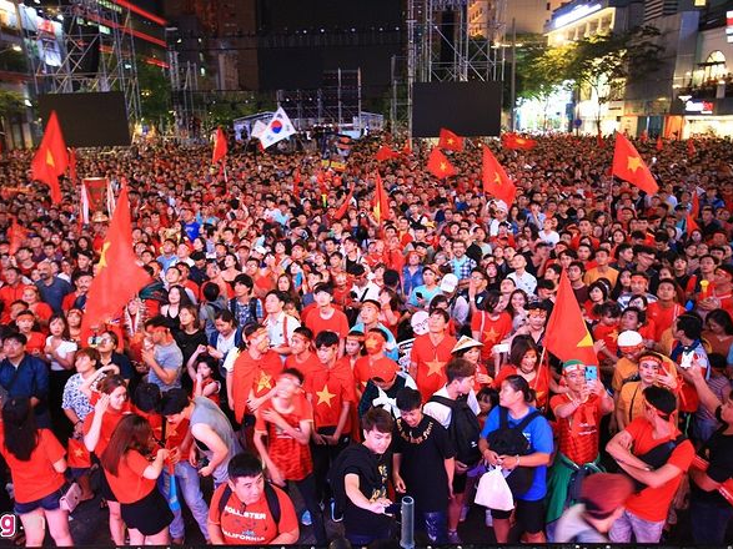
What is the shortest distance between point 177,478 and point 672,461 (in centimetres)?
302

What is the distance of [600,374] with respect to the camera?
5.20 metres

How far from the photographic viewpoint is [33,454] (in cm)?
359

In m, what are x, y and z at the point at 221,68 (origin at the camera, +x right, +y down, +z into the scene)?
(-18.47, -26.34, 77.08)

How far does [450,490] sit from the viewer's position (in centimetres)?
369

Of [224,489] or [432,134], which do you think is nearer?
[224,489]

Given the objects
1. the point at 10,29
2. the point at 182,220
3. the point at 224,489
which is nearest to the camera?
the point at 224,489

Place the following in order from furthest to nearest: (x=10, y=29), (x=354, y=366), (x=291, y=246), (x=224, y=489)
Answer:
(x=10, y=29) > (x=291, y=246) > (x=354, y=366) > (x=224, y=489)

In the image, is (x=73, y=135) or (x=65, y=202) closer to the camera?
(x=65, y=202)

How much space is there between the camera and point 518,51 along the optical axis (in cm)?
5528

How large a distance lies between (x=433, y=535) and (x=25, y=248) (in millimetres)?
6378

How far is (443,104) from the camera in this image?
58.7 feet

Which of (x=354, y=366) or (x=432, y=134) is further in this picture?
(x=432, y=134)

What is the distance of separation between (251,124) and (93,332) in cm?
2906

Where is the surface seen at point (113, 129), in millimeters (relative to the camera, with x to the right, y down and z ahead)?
(-6769, -3884, 16067)

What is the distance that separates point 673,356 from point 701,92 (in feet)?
127

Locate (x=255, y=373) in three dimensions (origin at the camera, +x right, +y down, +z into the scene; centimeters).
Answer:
(-81, 72, 439)

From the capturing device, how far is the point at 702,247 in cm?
723

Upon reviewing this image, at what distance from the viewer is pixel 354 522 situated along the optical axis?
3312 mm

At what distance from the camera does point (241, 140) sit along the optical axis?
106ft

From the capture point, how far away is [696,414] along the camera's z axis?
4463 millimetres

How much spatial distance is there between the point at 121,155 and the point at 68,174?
4.95 m

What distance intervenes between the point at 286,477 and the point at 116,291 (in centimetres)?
231
